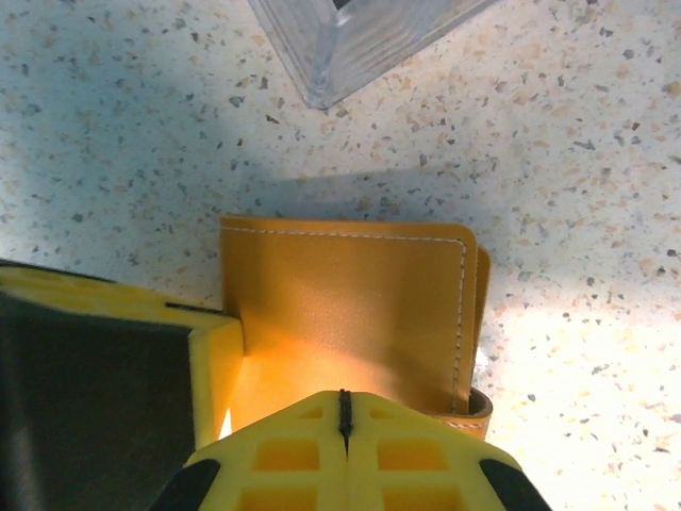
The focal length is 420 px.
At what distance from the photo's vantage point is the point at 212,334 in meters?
0.096

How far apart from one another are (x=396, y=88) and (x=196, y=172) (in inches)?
2.59

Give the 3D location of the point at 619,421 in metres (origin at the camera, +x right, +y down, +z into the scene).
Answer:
(0.085, 0.049, 0.126)

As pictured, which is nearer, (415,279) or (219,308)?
(415,279)

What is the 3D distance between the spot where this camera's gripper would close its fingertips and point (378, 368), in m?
0.023

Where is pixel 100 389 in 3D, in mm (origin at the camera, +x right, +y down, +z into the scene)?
(-45, 24, 77)

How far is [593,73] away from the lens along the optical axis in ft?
0.341

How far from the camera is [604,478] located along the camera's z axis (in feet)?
0.433

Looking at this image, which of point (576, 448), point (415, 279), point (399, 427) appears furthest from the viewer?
point (576, 448)

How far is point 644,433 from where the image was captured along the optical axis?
126mm

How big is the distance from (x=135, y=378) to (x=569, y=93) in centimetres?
12.2

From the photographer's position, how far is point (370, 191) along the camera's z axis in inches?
4.80

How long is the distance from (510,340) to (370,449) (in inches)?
2.98

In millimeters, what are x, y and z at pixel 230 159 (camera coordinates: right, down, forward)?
(-34, -31, 127)

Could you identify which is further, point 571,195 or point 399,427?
point 571,195

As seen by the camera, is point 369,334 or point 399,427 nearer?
point 399,427

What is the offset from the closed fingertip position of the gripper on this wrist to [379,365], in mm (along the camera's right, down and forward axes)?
(9, -6, 20)

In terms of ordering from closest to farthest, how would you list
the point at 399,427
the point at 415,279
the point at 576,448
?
1. the point at 399,427
2. the point at 415,279
3. the point at 576,448

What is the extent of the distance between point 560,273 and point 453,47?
0.225 ft

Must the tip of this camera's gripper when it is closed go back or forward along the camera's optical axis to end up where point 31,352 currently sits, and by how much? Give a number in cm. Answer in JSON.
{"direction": "back", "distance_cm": 2.5}

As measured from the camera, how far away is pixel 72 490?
3.00 inches

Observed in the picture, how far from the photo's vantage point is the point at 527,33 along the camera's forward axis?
104 millimetres

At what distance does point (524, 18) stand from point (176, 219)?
115 mm

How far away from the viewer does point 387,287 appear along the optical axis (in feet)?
0.354

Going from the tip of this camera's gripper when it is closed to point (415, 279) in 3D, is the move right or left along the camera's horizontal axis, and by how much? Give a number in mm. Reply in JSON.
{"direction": "right", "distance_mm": 17}

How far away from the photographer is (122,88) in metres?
0.127

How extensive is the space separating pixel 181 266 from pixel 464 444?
0.107 m
